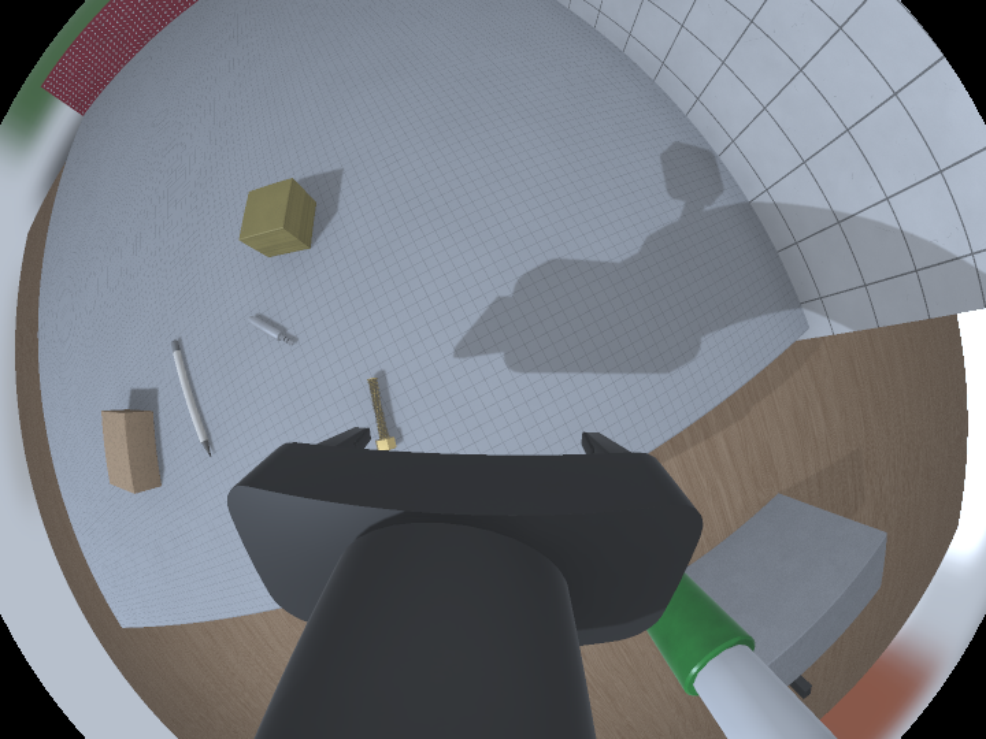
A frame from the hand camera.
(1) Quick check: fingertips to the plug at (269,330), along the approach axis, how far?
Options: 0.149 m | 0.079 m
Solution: 0.079 m
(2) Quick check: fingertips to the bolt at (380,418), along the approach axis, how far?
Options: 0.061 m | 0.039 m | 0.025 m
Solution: 0.061 m
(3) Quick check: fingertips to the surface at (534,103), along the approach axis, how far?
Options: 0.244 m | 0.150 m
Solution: 0.150 m
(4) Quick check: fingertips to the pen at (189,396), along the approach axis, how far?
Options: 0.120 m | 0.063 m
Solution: 0.063 m
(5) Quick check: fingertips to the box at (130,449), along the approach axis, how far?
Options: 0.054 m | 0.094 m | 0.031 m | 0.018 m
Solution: 0.018 m
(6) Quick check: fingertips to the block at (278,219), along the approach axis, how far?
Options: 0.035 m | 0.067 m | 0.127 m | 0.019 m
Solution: 0.067 m
